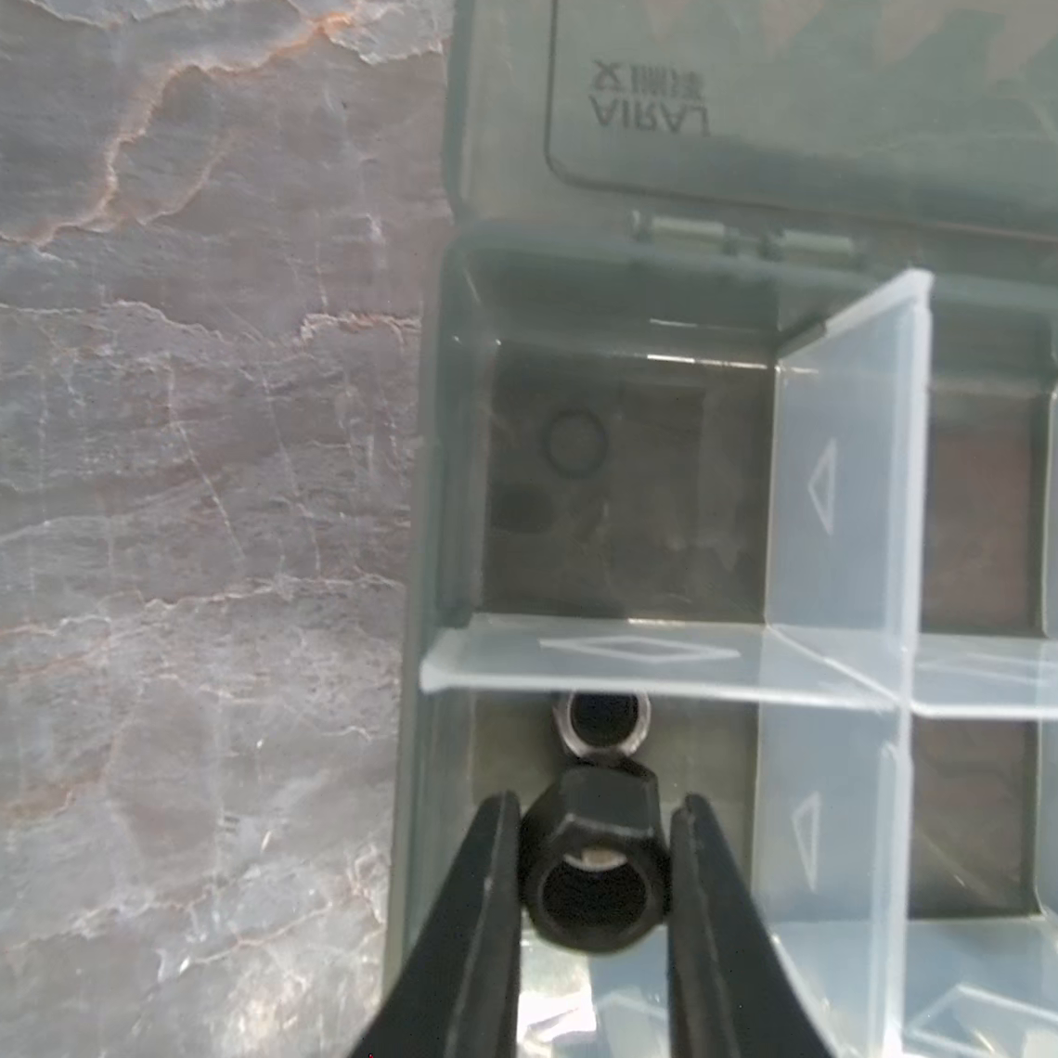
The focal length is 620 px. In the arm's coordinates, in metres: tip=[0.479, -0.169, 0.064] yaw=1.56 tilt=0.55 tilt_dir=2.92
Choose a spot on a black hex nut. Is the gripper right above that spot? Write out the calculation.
Black hex nut: pixel (592, 870)
Where the gripper would land: (587, 841)
Offset right in the image: about 0.000 m
Offset up in the image: about 0.000 m
Image right, in the arm's axes = (cos(yaw), sin(yaw)) = (cos(1.56), sin(1.56)) = (0.011, 1.000)
Image up, in the arm's axes = (-sin(yaw), cos(yaw)) = (-1.000, 0.011)
Move = offset right * image right + offset up * image up = 0.000 * (0.011, 1.000) + 0.000 * (-1.000, 0.011) = (0.000, 0.000) m
Target = tip + move = (0.479, -0.169) + (0.000, 0.000) = (0.479, -0.169) m
Distance to move = sqrt(0.000^2 + 0.000^2) = 0.000 m
Lined up (within 0.02 m)? 0.000 < 0.02, so yes
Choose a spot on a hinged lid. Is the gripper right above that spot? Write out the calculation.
Hinged lid: pixel (945, 90)
Where the gripper would land: (587, 841)
Offset right in the image: about 0.098 m
Offset up in the image: about 0.150 m
Image right, in the arm's axes = (cos(yaw), sin(yaw)) = (cos(1.56), sin(1.56)) = (0.011, 1.000)
Image up, in the arm's axes = (-sin(yaw), cos(yaw)) = (-1.000, 0.011)
Move = offset right * image right + offset up * image up = 0.098 * (0.011, 1.000) + 0.150 * (-1.000, 0.011) = (-0.149, 0.100) m
Target = tip + move = (0.479, -0.169) + (-0.149, 0.100) = (0.330, -0.069) m
Distance to move = sqrt((-0.149)^2 + 0.100^2) = 0.179 m
Lined up (within 0.02 m)? 0.179 >= 0.02, so no
